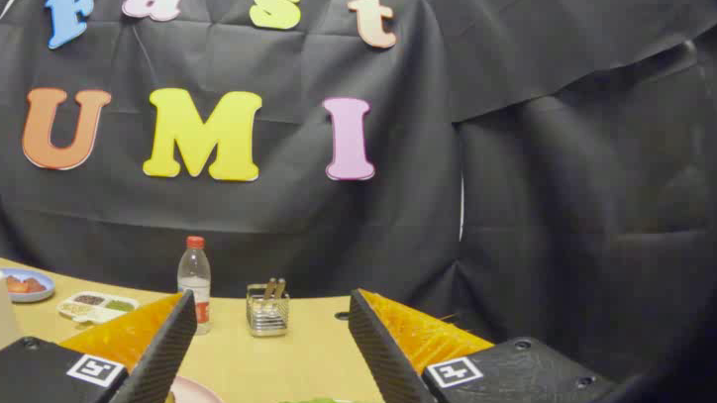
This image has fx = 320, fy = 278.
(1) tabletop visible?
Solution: yes
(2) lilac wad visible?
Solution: no
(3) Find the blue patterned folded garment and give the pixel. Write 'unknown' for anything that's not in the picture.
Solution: unknown
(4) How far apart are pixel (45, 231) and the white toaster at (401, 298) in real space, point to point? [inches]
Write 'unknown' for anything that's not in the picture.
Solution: unknown
